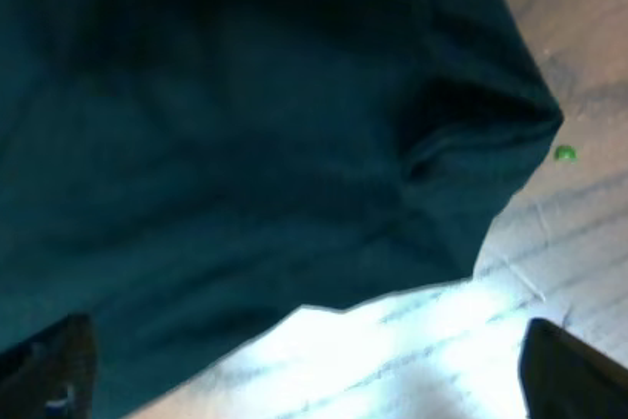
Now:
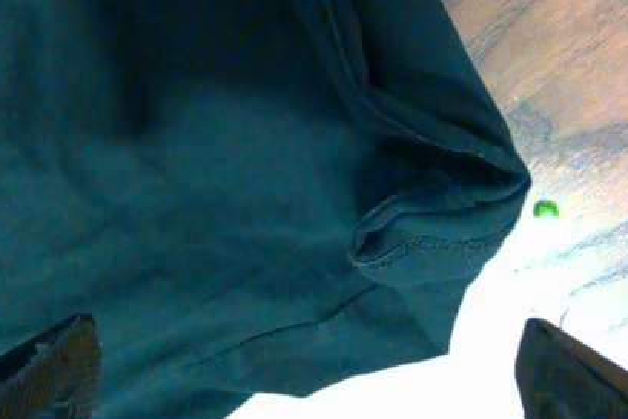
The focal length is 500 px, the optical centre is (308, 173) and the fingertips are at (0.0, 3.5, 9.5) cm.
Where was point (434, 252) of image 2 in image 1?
[471, 183]
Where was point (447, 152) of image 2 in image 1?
[493, 92]
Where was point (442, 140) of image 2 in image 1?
[490, 81]
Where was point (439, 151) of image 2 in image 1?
[486, 90]
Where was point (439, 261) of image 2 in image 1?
[475, 192]
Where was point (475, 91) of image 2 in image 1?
[516, 41]
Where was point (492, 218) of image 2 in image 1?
[525, 153]
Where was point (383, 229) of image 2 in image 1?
[429, 160]
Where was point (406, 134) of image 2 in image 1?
[453, 76]
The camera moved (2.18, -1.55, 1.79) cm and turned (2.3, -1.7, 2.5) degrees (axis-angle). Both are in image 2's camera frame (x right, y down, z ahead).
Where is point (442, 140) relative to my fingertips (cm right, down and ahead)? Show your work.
Same point in image 1: (490, 81)
Lens distortion: small
Corrected for the turn = (490, 81) rotated by (-2.3, 1.7, -2.5) degrees = (502, 93)
Parallax in x = 502 - 442 = 60 px
Pixels from centre = 502 - 308 = 194 px
Depth = (focal length · move right - pixels from centre · move ahead) / parallax = (500 · 2.18 - 194 · 1.79) / 60 = (1090 - 347.26) / 60 = 742.74 / 60 = 12.4 cm
Right of the camera = (x - centre x) · depth / focal length = (442 - 308) · 12.4 / 500 = 3.3 cm
Down from the camera = (y - centre y) · depth / focal length = (140 - 173) · 12.4 / 500 = -0.8 cm
From the fingertips = (right, down, depth) - fingertips = (3.3, -0.8, 12.4) - (0.0, 3.5, 9.5) = (3.3, -4.3, 2.9) cm
Is that point where the fingertips would close? no
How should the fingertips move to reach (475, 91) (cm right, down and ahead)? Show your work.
Same point in image 1: (516, 41)
Lens distortion: small
Corrected for the turn = (516, 41) rotated by (-2.3, 1.7, -2.5) degrees = (526, 51)
Parallax in x = 526 - 475 = 51 px
Pixels from centre = 526 - 308 = 218 px
Depth = (focal length · move right - pixels from centre · move ahead) / parallax = (500 · 2.18 - 218 · 1.79) / 51 = (1090 - 390.22) / 51 = 699.78 / 51 = 13.7 cm
Right of the camera = (x - centre x) · depth / focal length = (475 - 308) · 13.7 / 500 = 4.6 cm
Down from the camera = (y - centre y) · depth / focal length = (91 - 173) · 13.7 / 500 = -2.2 cm
From the fingertips = (right, down, depth) - fingertips = (4.6, -2.2, 13.7) - (0.0, 3.5, 9.5) = (4.6, -5.7, 4.2) cm
Is that point where the fingertips would close? no
